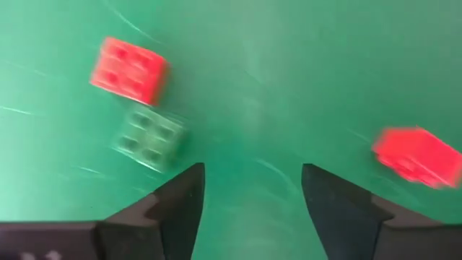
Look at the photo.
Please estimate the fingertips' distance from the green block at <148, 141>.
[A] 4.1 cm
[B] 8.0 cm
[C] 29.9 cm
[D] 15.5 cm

[B]

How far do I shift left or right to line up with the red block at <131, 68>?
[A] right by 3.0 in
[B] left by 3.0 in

[B]

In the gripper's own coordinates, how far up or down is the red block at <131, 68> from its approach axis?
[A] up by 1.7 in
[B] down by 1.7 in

[A]

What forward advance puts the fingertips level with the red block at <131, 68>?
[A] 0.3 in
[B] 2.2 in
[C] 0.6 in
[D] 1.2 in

[B]

